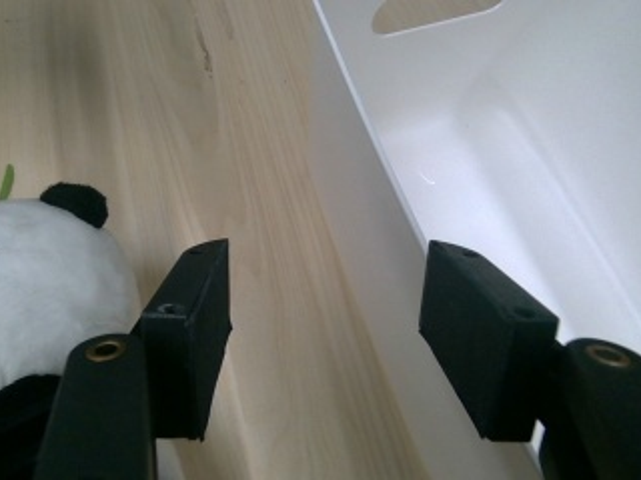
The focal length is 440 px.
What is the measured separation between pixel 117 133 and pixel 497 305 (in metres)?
0.309

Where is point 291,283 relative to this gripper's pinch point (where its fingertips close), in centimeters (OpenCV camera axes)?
(-1.8, 1.9, 16.5)

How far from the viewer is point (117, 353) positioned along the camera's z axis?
6.4cm

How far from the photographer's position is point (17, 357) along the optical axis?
0.518 ft

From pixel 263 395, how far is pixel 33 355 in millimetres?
128

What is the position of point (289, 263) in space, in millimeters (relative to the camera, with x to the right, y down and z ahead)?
(-21, 15, 282)

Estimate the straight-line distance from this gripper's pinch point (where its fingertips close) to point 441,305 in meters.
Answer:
0.032

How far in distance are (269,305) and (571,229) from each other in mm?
208

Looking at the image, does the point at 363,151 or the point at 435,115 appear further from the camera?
the point at 435,115

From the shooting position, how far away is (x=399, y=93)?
29.5 cm

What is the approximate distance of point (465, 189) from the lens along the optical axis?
312 millimetres

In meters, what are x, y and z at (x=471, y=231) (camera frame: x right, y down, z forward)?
(0.100, -0.006, 0.300)

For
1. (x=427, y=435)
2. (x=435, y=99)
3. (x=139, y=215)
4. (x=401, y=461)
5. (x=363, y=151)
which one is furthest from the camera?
(x=435, y=99)

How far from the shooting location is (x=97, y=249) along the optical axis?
0.195m

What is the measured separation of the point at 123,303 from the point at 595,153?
29.8 cm

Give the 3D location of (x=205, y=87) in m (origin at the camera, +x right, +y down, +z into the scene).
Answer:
(-0.090, -0.119, 0.332)

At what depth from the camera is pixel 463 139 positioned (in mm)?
328

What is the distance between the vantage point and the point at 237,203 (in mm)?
296

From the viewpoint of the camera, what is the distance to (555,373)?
74 mm

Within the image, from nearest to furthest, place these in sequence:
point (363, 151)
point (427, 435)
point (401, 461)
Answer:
point (363, 151)
point (427, 435)
point (401, 461)

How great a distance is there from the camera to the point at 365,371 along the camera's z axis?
261 millimetres

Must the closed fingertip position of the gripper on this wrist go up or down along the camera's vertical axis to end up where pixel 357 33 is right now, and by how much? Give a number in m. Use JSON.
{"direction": "up", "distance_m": 0.117}

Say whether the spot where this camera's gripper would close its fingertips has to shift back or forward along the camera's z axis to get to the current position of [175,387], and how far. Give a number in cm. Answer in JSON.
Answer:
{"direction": "back", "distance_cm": 4.2}

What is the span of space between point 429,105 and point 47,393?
0.290 metres

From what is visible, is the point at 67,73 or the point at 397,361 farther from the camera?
the point at 67,73

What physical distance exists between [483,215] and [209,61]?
239 millimetres
